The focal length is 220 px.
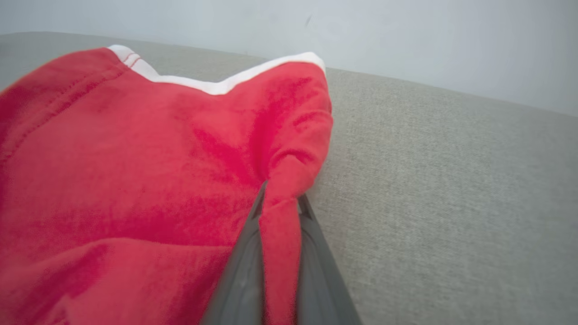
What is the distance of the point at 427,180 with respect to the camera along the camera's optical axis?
14.2cm

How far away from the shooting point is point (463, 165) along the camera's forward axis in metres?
0.152

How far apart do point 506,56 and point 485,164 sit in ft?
0.929

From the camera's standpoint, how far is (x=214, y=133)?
145mm

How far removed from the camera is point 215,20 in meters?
0.392

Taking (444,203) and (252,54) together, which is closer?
(444,203)

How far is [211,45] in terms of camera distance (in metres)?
0.425

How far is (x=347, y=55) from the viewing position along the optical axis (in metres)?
0.370

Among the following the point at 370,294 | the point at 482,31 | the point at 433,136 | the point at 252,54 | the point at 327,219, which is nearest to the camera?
the point at 370,294

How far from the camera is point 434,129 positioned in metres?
0.179

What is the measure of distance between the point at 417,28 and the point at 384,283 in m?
0.371

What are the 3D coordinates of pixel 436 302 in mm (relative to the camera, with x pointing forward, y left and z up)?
(98, -67, -57)

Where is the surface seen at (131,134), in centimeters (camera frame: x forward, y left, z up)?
(15.2, 11.0, 3.1)

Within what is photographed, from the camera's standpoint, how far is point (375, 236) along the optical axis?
118 millimetres

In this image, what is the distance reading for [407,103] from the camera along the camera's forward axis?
0.208 meters

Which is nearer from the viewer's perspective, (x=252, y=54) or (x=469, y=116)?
(x=469, y=116)

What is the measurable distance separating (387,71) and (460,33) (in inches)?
4.16

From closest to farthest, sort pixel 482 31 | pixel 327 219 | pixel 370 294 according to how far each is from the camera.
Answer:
pixel 370 294 < pixel 327 219 < pixel 482 31

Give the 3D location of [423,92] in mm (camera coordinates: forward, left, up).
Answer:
(226, -138, 90)

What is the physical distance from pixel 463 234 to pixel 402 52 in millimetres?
332

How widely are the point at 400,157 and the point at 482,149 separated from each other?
0.069 metres

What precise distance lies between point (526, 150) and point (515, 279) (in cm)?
11.9

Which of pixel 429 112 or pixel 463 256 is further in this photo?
pixel 429 112
